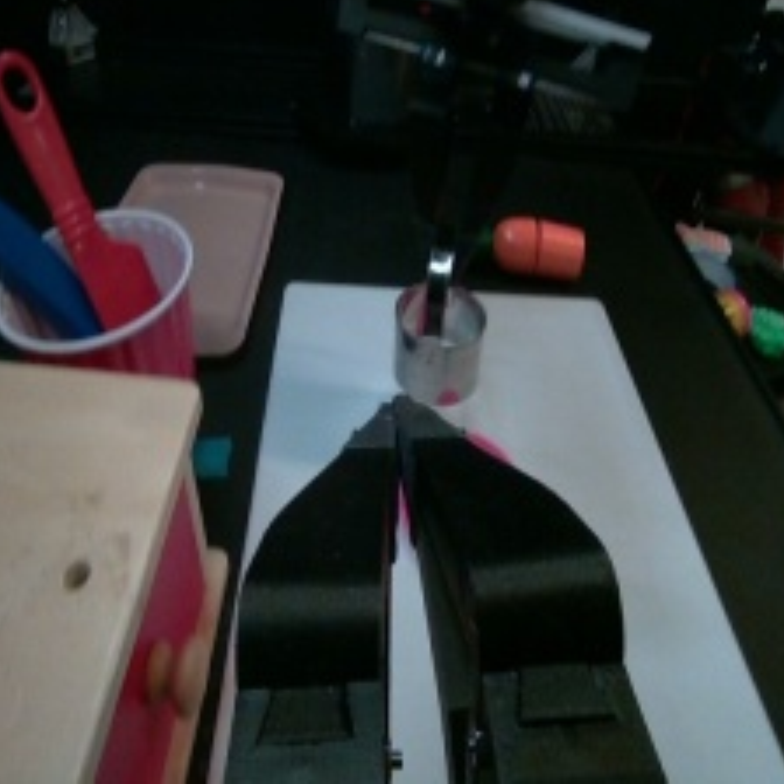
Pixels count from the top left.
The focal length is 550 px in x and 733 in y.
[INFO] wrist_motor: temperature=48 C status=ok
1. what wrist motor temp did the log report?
The log reported a wrist motor temperature of 48 C.
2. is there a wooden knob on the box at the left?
yes, there is
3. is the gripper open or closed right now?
The gripper is closed, with its tips together.
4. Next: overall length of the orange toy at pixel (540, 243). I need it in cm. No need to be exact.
7 cm
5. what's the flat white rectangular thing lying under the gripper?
a white board
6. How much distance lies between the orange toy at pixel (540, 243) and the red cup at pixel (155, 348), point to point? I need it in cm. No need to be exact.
32 cm
